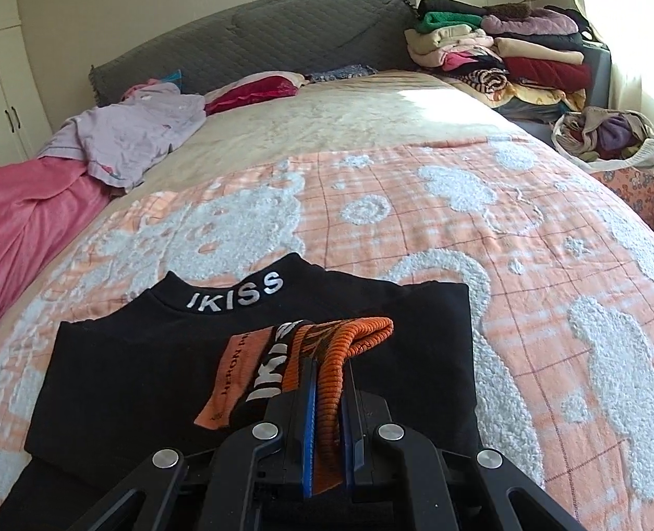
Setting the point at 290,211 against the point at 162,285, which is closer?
the point at 162,285

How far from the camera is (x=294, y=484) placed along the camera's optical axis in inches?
2.28

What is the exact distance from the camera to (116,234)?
45.7 cm

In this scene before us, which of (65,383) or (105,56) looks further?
(105,56)

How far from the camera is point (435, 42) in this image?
1180mm

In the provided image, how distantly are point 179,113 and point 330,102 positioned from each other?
72.5cm

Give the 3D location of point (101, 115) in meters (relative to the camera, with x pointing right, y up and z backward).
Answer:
(-0.668, 0.466, -0.709)

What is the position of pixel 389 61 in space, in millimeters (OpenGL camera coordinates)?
(352, 1175, -1549)

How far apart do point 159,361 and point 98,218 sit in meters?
0.602

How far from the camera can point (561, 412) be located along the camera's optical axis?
0.485ft

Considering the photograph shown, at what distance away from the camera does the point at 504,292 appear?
241 mm

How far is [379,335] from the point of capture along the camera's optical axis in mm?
130

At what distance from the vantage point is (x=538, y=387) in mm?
168

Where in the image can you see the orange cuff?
[348, 352]

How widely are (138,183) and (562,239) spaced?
2.875 feet

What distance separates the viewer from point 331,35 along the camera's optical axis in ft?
4.863

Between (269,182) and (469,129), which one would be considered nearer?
(269,182)

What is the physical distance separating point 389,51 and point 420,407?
1908 mm

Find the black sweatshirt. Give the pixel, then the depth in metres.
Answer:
(131, 380), 0.205 metres
